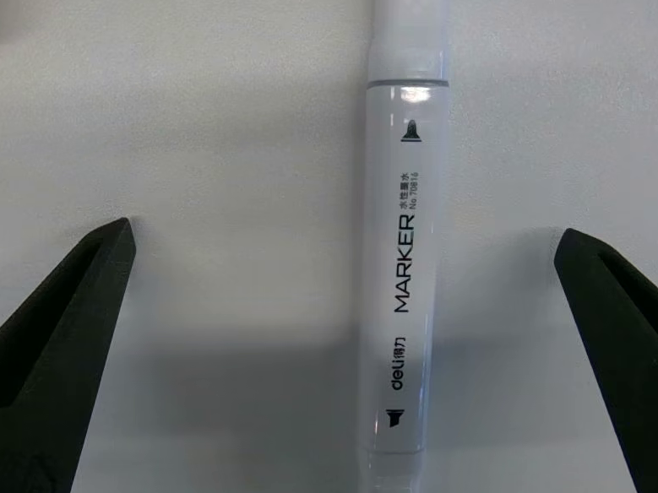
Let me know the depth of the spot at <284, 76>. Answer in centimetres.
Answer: Around 11.8 centimetres
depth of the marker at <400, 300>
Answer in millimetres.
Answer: Around 115 millimetres
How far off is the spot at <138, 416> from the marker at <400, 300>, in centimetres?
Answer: Around 6.9 centimetres
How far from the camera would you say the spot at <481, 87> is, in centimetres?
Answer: Around 12.1 centimetres
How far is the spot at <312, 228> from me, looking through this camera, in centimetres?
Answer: Around 12.3 centimetres
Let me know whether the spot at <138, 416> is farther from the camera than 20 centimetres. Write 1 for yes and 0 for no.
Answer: 0
